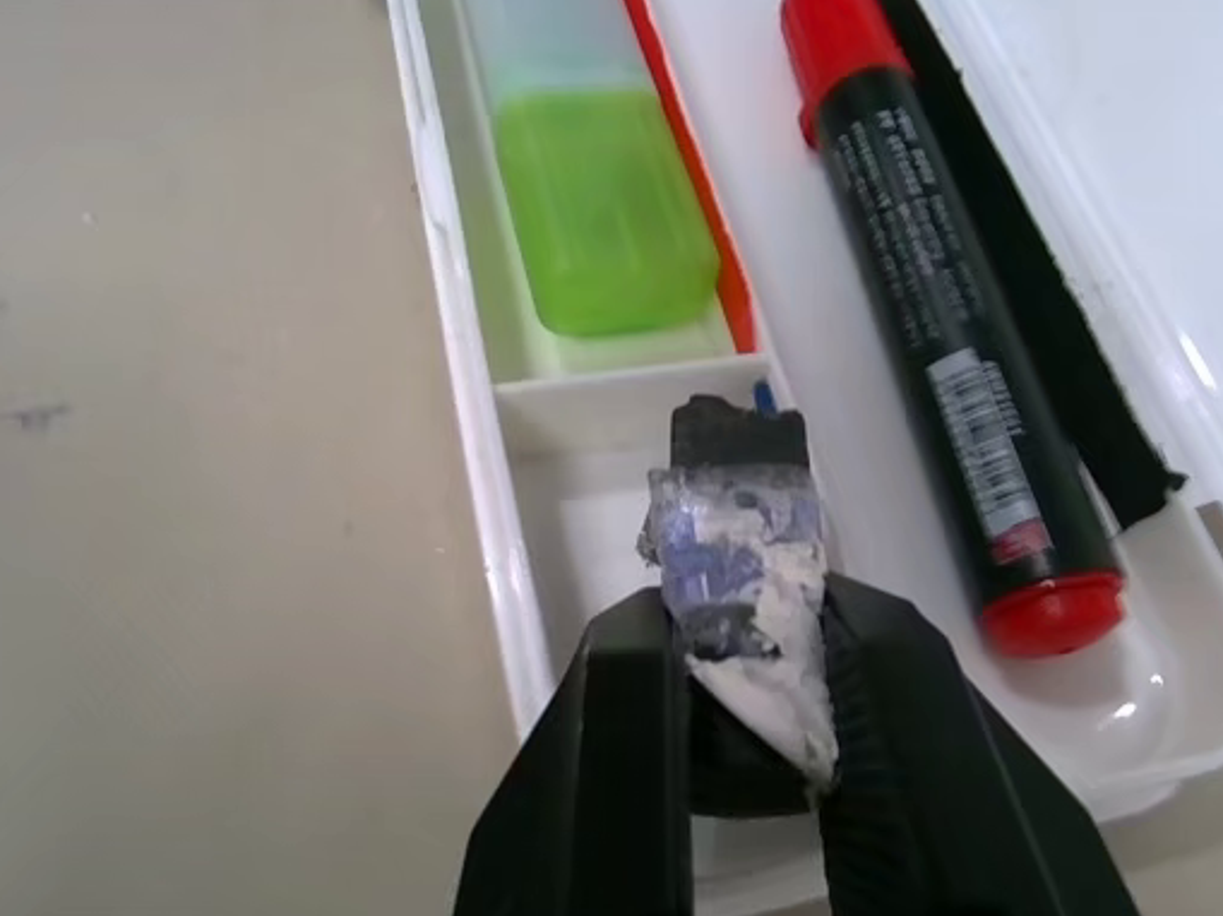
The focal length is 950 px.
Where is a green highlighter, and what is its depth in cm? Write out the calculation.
Position in the image: (618, 251)
Opposite edges: (499, 162), (664, 119)
Apparent span = sqrt((664 - 499)^2 + (162 - 119)^2) = 171 px
Real span ≈ 2.6 cm
Depth = focal length * real span / apparent span = 950 * 2.6 / 171 = 14.4 cm
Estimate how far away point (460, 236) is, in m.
0.143
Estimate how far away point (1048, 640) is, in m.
0.121
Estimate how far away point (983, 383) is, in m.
0.130
